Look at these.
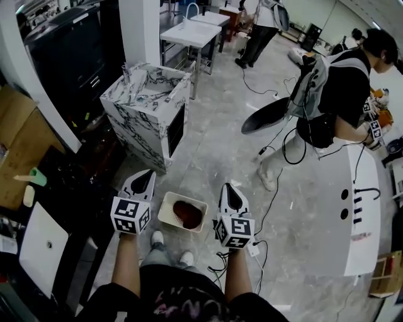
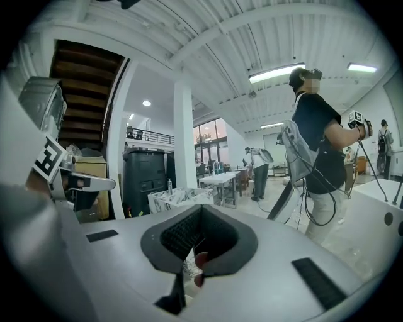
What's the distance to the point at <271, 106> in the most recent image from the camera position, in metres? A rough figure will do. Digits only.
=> 2.8
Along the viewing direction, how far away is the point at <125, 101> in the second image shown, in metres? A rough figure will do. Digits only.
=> 0.9
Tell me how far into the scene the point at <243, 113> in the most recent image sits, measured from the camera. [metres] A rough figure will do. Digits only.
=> 3.4
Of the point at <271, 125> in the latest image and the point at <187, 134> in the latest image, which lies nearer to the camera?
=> point at <187, 134> in the latest image
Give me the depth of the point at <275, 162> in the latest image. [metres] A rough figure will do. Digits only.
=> 4.5
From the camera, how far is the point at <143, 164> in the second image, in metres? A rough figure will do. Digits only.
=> 1.1
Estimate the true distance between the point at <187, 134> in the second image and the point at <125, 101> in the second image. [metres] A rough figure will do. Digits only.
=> 0.9
